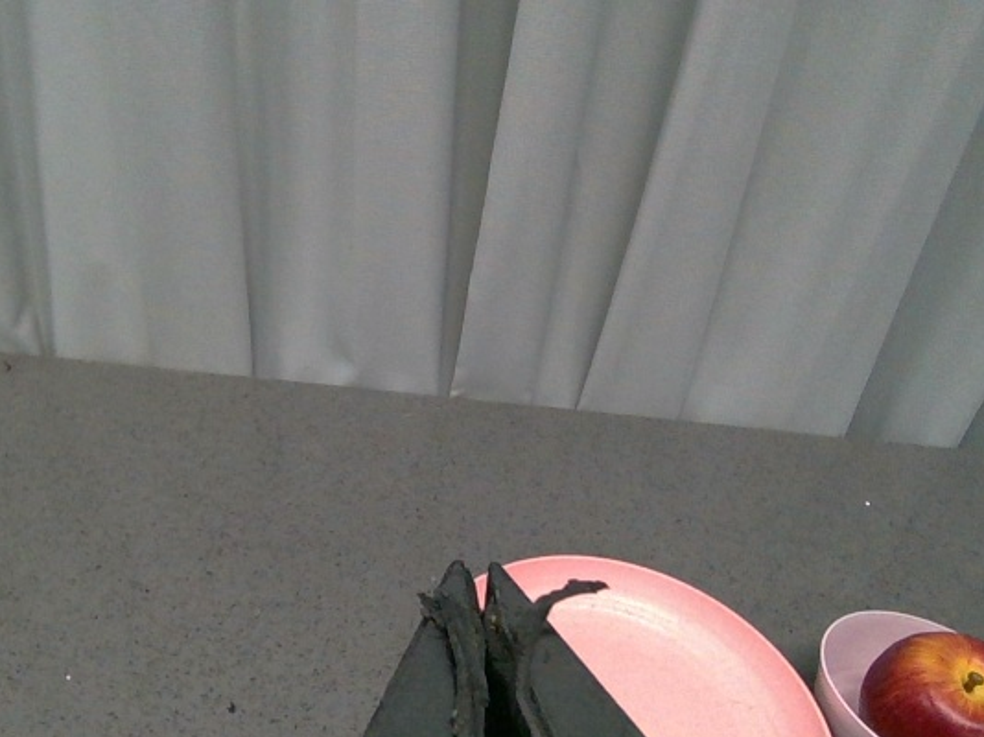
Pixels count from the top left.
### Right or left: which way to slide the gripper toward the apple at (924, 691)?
right

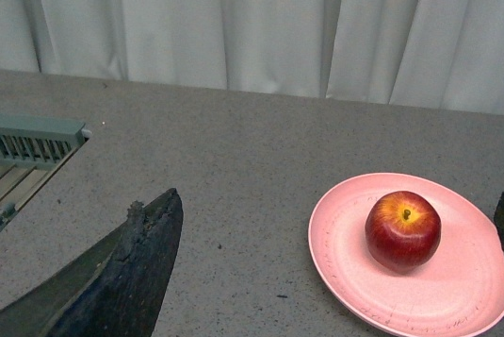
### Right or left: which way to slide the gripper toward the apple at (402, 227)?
right

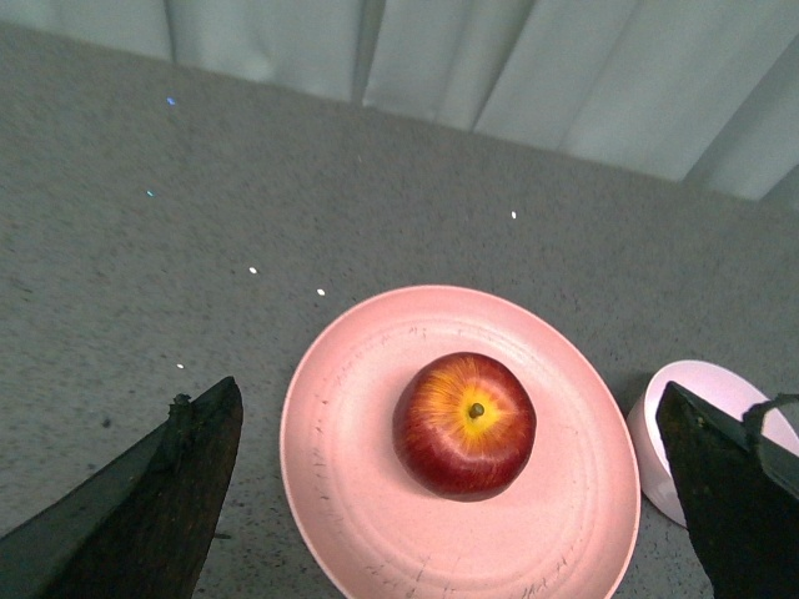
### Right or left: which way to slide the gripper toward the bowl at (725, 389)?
right

